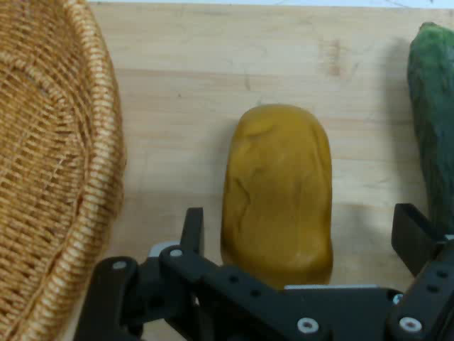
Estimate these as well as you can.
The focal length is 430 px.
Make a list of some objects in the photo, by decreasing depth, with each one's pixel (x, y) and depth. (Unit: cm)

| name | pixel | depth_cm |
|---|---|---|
| brown wicker basket | [62, 153] | 23.6 |
| green cucumber | [430, 64] | 20.4 |

